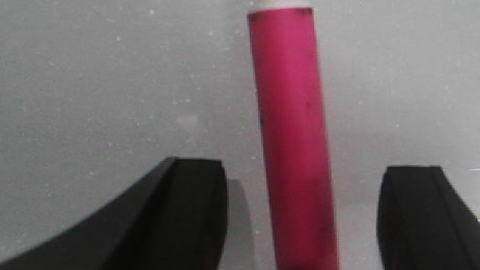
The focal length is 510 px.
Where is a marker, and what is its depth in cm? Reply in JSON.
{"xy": [284, 50], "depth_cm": 11.8}
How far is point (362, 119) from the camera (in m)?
0.135
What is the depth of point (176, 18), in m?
0.132
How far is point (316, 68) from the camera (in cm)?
12.1
